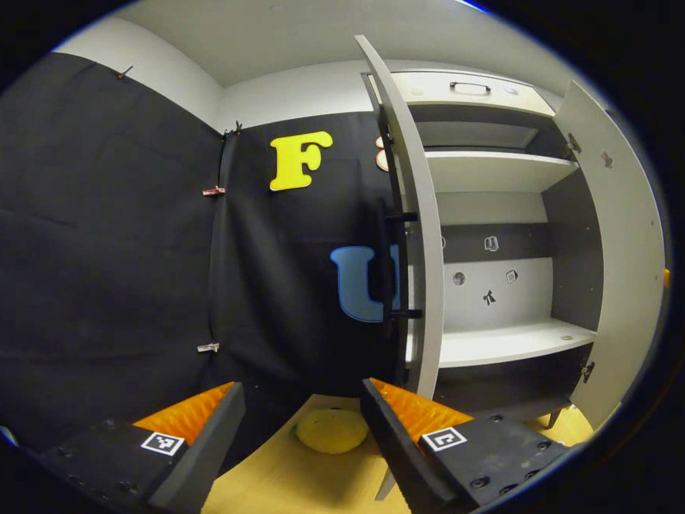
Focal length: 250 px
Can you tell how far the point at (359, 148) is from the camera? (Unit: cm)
106.6cm

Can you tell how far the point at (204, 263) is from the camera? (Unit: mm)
944mm

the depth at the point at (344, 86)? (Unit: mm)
1170mm

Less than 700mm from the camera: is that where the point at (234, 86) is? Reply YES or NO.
NO

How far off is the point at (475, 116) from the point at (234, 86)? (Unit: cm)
191.8cm

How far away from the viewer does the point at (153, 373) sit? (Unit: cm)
57.3cm

